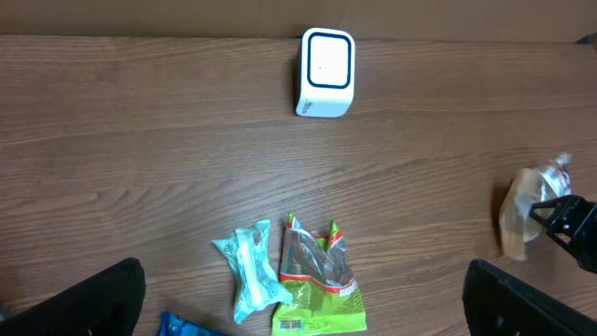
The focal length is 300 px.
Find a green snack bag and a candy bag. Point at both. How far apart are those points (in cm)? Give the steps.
Green snack bag: at (324, 311), depth ≈ 42.7 cm
Candy bag: at (243, 247), depth ≈ 40.6 cm
Gap across the image ≈ 14.5 cm
Depth gap = 42.7 - 40.6 = 2.1 cm
Straight-line distance = √(gap across the image² + depth gap²) = √(14.5² + 2.1²) = 14.7 cm
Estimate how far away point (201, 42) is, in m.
0.526
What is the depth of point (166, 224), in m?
0.434
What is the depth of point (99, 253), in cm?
40.5
